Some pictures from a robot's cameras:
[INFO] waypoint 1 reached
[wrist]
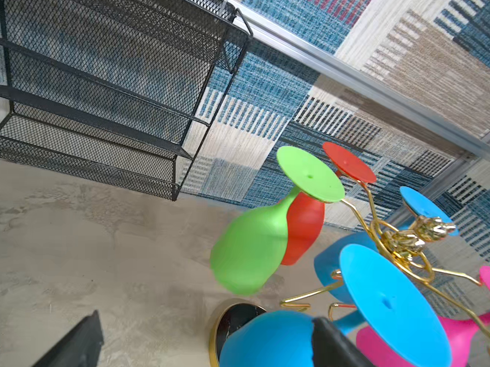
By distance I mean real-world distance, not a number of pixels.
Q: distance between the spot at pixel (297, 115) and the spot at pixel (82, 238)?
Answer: about 51.1 cm
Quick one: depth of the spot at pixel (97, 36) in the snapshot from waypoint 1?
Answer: about 39.2 cm
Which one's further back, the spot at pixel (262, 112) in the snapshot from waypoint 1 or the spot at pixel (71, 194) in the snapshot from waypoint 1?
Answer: the spot at pixel (262, 112) in the snapshot from waypoint 1
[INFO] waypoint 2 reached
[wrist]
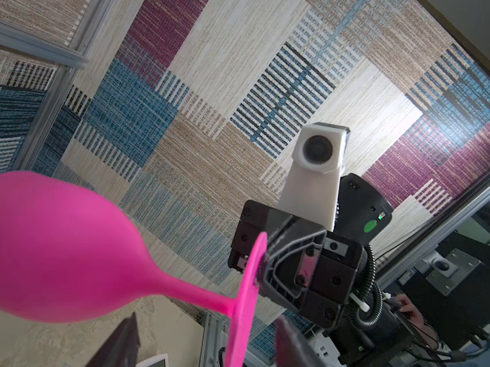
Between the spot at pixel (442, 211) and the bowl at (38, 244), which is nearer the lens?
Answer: the bowl at (38, 244)
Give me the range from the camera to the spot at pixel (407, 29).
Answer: about 62.9 cm
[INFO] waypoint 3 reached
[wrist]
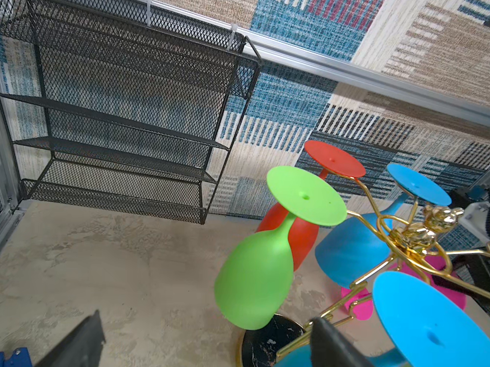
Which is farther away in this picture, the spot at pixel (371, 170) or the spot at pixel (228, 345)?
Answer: the spot at pixel (371, 170)
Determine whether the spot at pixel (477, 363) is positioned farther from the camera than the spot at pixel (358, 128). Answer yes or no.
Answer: no
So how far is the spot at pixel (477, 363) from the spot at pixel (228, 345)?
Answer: about 33.4 cm
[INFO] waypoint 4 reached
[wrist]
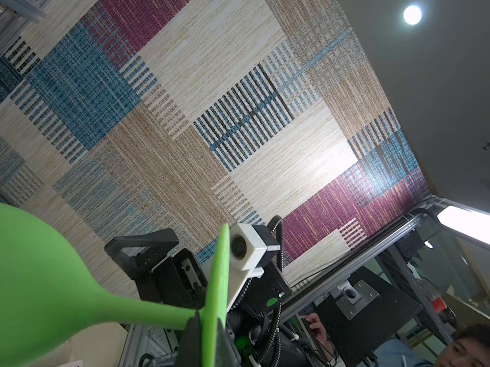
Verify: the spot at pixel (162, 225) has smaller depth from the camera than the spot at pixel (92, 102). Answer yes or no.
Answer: no
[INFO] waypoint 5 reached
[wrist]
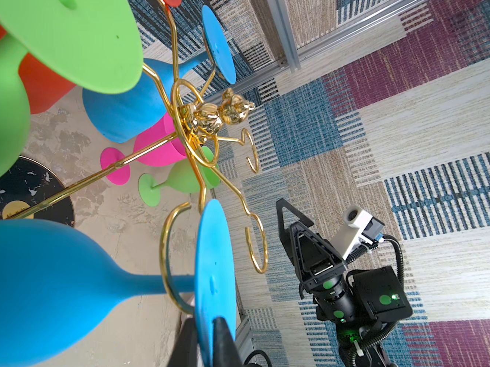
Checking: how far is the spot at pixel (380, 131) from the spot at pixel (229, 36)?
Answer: about 48.5 cm
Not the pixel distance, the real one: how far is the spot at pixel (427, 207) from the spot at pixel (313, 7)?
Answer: about 56.1 cm
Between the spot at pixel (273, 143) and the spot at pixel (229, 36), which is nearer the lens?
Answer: the spot at pixel (229, 36)
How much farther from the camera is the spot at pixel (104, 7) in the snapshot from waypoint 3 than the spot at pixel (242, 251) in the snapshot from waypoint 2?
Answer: 10.3 cm
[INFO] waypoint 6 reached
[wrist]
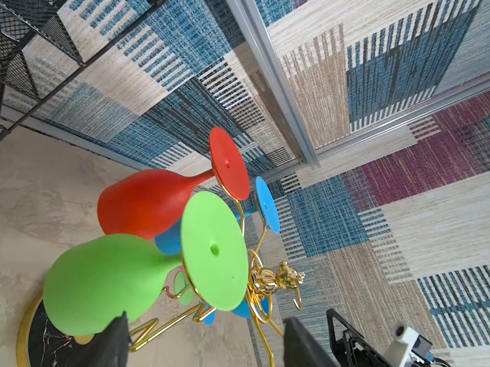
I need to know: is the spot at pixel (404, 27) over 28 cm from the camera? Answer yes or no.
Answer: yes
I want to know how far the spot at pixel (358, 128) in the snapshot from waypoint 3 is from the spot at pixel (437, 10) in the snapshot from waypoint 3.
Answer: about 22.2 cm
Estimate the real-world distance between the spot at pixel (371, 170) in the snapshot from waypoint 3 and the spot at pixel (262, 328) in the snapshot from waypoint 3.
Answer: about 49.6 cm
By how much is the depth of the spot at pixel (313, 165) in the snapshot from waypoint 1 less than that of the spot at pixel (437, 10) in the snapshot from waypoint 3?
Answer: 22.4 cm
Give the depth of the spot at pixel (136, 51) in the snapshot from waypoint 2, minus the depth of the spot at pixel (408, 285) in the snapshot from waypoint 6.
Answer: -15.0 cm
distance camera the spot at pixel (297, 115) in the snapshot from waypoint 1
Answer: about 60.2 cm
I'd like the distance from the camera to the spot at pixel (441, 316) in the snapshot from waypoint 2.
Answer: about 69.3 cm
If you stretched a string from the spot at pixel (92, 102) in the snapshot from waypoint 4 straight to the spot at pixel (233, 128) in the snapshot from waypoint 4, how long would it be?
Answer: about 36.2 cm
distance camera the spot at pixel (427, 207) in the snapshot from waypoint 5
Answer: about 72.7 cm
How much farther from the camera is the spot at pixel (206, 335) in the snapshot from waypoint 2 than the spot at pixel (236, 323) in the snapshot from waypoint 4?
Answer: 40.5 cm
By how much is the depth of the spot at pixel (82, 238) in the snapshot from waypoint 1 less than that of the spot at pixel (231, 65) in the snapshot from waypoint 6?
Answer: 7.0 cm
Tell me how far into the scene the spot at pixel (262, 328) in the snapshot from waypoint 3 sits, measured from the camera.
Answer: about 43.0 cm
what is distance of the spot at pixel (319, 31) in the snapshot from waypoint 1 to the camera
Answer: about 49.1 cm
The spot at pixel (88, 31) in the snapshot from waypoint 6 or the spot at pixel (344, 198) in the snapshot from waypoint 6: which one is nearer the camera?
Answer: the spot at pixel (88, 31) in the snapshot from waypoint 6
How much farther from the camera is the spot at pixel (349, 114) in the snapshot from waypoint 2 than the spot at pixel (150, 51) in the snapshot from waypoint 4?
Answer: 9.4 cm
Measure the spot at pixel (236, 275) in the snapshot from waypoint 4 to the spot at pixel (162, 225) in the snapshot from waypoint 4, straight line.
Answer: about 49.8 cm
